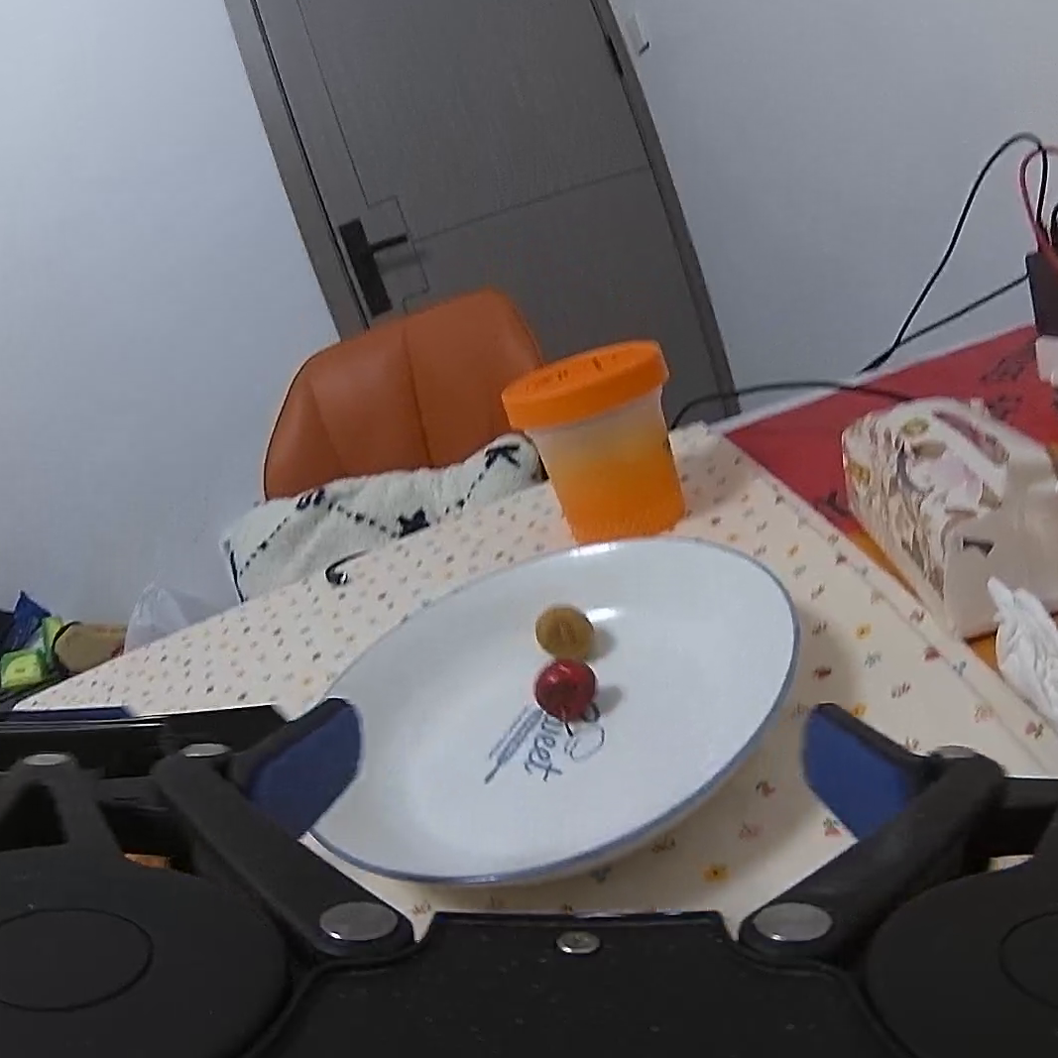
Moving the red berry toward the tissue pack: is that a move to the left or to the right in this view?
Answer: Right.
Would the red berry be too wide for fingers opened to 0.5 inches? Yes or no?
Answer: Yes.
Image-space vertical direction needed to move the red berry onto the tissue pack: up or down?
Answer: Up.
